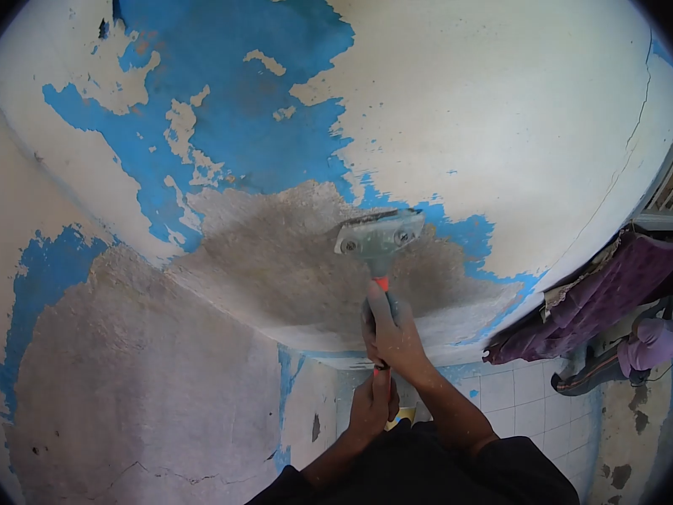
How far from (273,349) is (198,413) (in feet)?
1.485

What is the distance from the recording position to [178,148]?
7.75 inches

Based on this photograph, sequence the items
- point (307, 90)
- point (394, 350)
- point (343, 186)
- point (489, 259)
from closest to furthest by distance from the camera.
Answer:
point (307, 90) < point (343, 186) < point (394, 350) < point (489, 259)

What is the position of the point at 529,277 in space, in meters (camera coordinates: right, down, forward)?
(0.381, 0.046, 0.406)

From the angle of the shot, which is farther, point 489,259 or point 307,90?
point 489,259

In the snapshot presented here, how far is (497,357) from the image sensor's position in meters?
0.790

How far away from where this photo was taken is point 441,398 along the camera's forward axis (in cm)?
29.1

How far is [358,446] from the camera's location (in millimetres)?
312

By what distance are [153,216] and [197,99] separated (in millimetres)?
203

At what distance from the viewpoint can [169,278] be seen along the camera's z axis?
1.496ft

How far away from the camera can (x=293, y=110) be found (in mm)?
175

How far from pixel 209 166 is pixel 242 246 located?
154 millimetres

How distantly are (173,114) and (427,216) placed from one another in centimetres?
27.8

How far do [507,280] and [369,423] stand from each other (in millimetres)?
355

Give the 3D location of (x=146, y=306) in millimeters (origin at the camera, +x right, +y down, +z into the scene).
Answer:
(-362, 100, 388)

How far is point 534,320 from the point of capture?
2.314 ft

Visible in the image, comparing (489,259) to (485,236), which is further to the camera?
(489,259)

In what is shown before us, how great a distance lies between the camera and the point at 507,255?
0.342 metres

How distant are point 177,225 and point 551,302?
73.1cm

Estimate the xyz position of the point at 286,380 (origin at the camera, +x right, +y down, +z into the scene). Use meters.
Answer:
(-0.206, 0.528, 0.966)

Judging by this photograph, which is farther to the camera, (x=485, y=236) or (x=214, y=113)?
(x=485, y=236)

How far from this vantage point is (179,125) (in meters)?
0.176

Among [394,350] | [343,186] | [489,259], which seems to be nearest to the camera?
[343,186]
